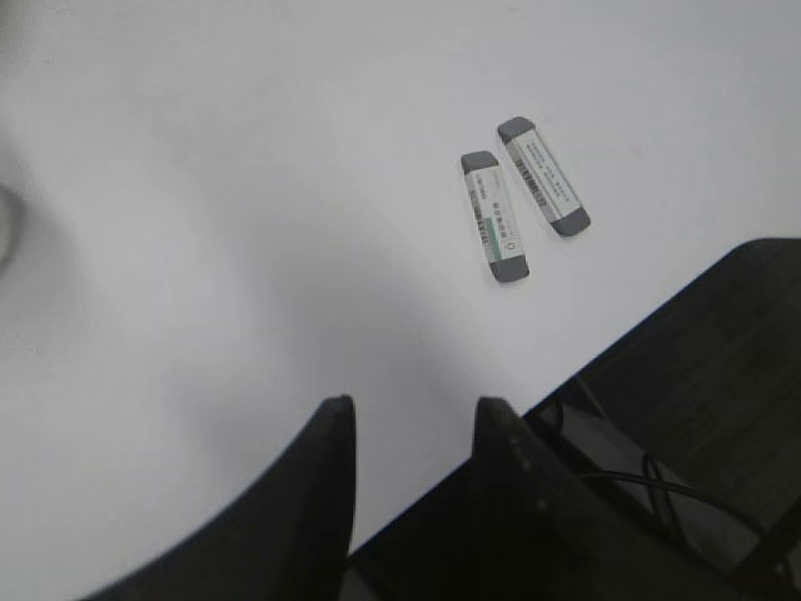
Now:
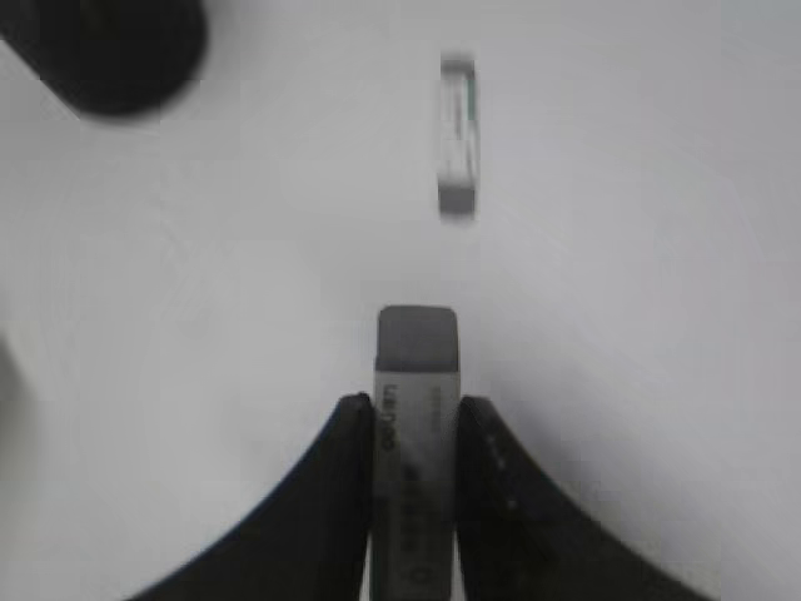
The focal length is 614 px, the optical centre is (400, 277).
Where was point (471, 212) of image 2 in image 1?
out of view
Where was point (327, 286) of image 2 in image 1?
out of view
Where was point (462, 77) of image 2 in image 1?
out of view
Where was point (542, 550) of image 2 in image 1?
on the gripper
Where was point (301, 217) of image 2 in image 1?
out of view
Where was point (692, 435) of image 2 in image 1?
[578, 46]
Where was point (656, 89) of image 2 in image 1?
out of view
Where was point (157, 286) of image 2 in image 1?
out of view
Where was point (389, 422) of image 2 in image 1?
moved
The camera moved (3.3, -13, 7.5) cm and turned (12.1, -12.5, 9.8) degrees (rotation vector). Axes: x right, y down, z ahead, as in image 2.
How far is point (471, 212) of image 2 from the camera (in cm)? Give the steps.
Match in image 1: out of view, so can't triangulate
Estimated depth ~ 26.2 cm
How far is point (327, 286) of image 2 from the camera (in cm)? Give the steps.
Match in image 1: out of view, so can't triangulate
Estimated depth ~ 25.6 cm
